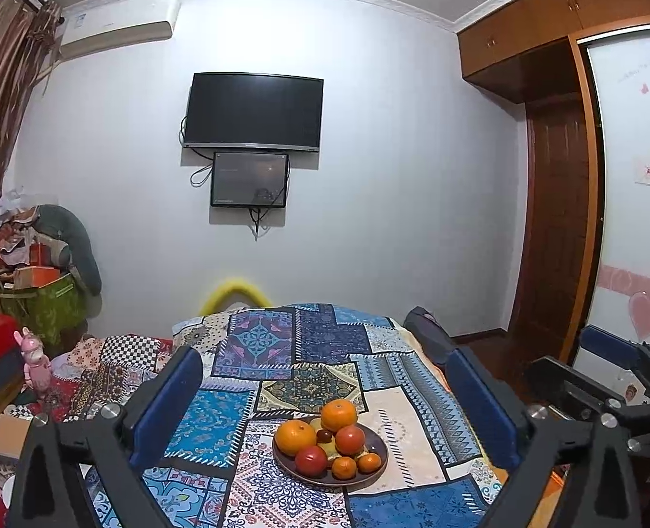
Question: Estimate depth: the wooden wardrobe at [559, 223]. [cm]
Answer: Around 162 centimeters.

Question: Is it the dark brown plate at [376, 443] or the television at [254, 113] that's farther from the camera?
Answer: The television.

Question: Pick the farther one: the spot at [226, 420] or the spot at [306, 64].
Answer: The spot at [306, 64].

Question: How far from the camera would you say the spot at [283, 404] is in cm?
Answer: Around 57 centimeters.

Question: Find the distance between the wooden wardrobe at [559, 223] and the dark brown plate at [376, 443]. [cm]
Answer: Around 208 centimeters.

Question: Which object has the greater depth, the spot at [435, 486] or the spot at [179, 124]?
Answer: The spot at [179, 124].

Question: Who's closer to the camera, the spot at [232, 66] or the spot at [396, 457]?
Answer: The spot at [396, 457].

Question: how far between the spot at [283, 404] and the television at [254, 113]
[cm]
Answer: Around 136 centimeters.

